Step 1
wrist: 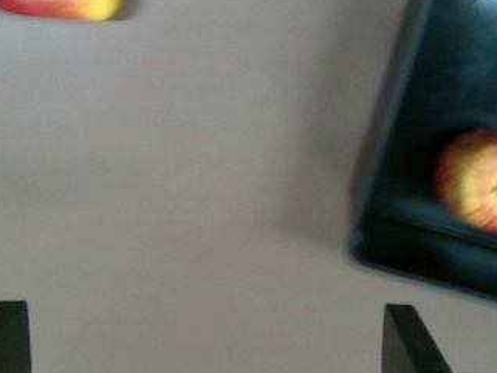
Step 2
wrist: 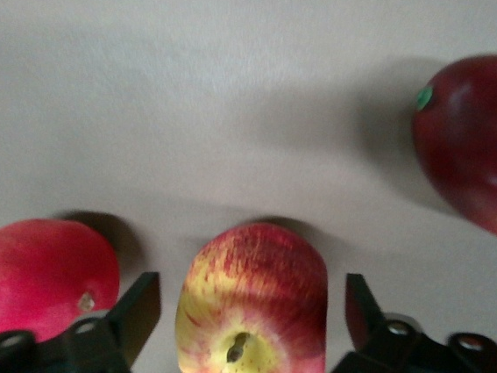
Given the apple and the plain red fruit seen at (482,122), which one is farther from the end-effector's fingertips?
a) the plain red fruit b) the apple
a
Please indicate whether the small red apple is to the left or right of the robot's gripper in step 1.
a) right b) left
a
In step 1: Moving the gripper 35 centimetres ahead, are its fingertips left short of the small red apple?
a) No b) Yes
a
